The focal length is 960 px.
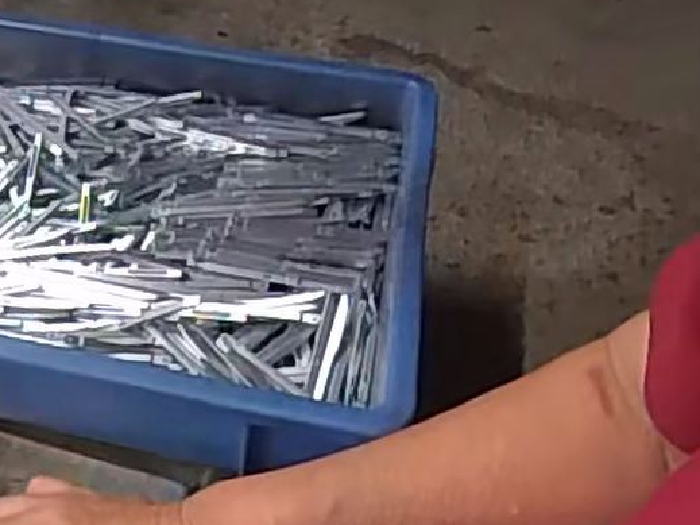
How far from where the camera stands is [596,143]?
60.97 inches

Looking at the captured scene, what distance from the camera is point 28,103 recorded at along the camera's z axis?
0.610 metres

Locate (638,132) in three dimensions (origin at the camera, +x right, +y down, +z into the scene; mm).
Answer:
(413, -191, 1570)

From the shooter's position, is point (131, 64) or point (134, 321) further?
point (131, 64)

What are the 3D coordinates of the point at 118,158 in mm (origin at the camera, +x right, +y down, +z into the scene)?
(-142, -64, 576)

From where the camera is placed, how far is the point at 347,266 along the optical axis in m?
0.539

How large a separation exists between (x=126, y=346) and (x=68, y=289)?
0.168 feet

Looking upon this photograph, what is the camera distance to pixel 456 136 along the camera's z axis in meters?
1.530

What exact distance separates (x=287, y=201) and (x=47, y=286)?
0.148 meters

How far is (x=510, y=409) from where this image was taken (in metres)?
0.399

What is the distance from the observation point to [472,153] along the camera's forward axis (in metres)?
1.511

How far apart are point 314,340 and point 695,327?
8.76 inches

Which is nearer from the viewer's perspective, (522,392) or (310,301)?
(522,392)

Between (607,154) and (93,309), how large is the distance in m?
1.175

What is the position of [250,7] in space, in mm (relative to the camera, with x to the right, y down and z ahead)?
(-187, -461, 1763)

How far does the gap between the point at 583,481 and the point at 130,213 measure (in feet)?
0.946

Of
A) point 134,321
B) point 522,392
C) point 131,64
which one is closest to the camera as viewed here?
point 522,392

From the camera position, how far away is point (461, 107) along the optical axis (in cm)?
158.1

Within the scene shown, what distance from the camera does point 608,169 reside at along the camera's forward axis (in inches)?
59.98

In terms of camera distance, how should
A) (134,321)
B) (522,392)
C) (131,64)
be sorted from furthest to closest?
(131,64) → (134,321) → (522,392)

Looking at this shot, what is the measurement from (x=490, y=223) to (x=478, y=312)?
158 mm

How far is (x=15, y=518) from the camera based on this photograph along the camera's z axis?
0.377 m
